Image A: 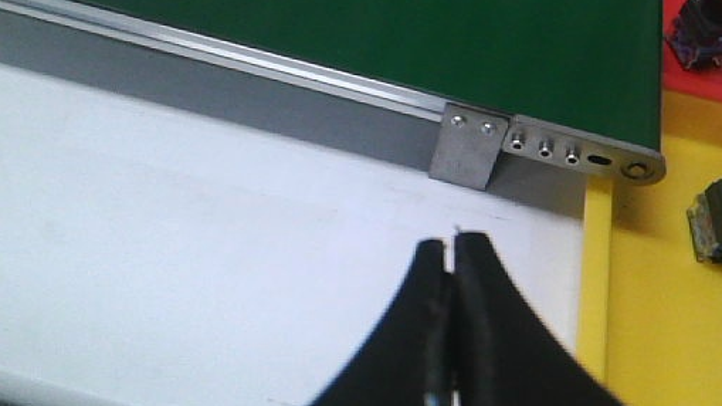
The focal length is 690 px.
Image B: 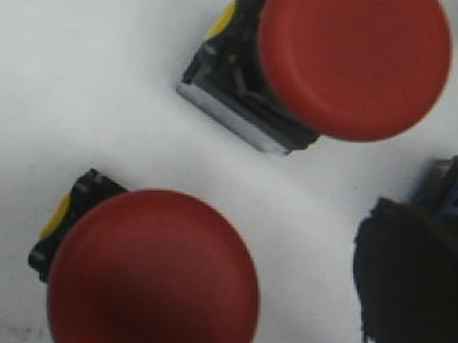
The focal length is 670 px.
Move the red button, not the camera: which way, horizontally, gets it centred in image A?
left
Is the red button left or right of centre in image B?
left
